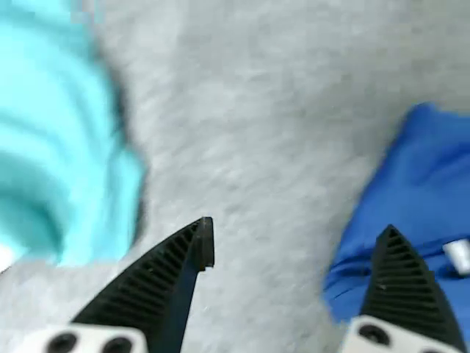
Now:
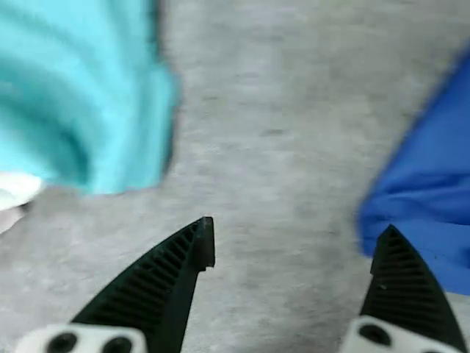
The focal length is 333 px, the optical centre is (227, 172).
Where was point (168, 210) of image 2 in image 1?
hidden
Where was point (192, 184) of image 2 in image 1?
hidden
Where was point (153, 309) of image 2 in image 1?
on the gripper
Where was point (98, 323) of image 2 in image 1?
on the gripper
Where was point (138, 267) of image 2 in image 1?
on the gripper
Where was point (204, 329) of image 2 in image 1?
out of view
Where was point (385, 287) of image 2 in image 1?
on the gripper
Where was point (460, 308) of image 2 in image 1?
out of view
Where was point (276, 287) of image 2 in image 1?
out of view
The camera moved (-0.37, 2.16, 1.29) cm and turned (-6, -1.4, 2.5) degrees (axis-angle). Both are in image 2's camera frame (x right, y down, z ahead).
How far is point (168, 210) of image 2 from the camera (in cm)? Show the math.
Match in image 1: hidden, so can't triangulate
Depth by eye ≈ 20.7 cm
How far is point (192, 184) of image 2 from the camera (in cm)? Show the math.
Match in image 1: hidden, so can't triangulate
Depth by eye ≈ 19.9 cm
